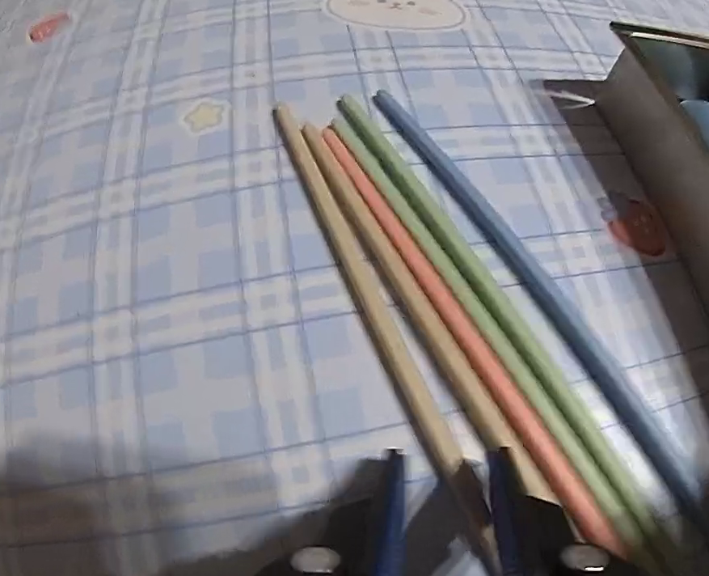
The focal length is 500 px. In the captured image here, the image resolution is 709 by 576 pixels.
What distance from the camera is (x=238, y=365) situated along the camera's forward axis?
138 mm

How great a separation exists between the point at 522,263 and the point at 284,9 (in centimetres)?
16.4

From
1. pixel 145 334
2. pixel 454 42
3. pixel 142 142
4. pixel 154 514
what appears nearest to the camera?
pixel 154 514

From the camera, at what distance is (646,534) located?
0.113 m

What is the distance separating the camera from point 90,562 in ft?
0.368

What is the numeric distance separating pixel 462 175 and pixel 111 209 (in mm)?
122

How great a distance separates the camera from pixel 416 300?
0.470ft

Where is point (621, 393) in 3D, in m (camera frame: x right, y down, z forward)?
(0.080, 0.031, 0.132)

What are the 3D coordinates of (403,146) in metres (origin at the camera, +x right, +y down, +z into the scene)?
(0.016, -0.051, 0.173)

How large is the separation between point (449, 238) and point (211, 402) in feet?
0.282

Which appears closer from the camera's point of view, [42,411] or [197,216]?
[42,411]

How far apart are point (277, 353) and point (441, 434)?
2.01 inches

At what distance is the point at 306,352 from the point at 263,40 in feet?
0.466

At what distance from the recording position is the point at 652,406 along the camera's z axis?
134 millimetres

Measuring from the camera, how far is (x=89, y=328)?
142 millimetres

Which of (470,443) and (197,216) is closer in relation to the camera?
(470,443)

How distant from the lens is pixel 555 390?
0.432 ft

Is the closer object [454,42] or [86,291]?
[86,291]

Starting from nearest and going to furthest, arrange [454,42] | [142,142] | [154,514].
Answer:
[154,514] → [142,142] → [454,42]

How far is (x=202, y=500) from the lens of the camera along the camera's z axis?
0.122 meters

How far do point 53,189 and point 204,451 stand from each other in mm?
117

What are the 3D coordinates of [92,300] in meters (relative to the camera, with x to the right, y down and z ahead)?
(-0.085, 0.002, 0.146)

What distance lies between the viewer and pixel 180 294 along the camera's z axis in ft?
0.482
